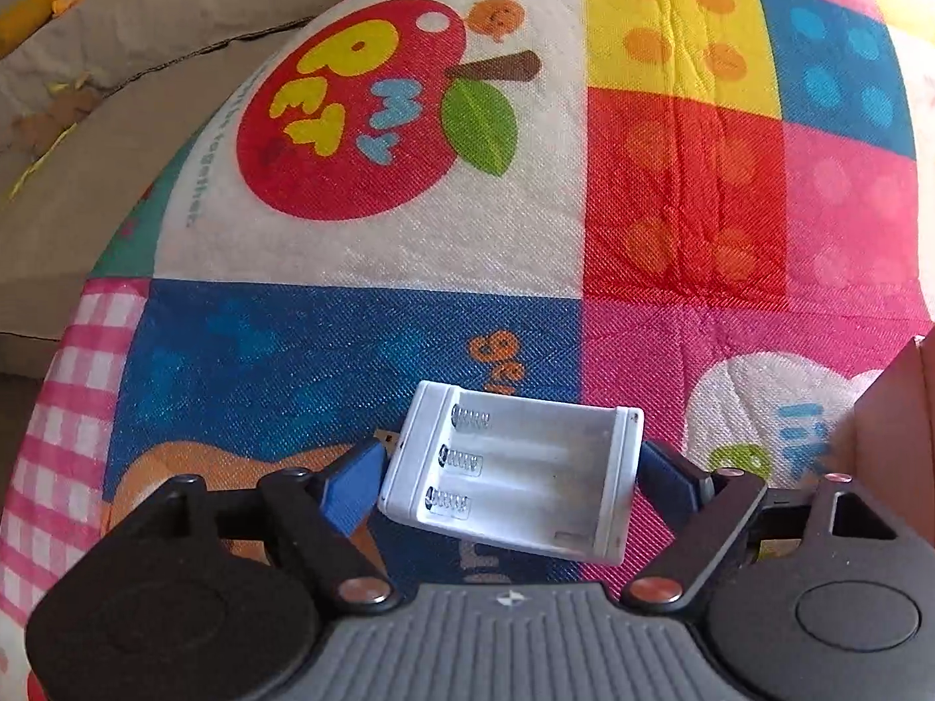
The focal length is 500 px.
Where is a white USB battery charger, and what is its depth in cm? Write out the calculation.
Position in the image: (512, 473)
Edges: (394, 452), (633, 488)
Size in pixels = √((633 - 394)² + (488 - 452)²) = 242 px
True size ≈ 6.5 cm
Depth = focal length × true size / size in pixels = 500 × 6.5 / 242 = 13.4 cm
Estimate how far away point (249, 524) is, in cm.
8.0
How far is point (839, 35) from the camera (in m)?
0.203
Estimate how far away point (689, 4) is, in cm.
20.5
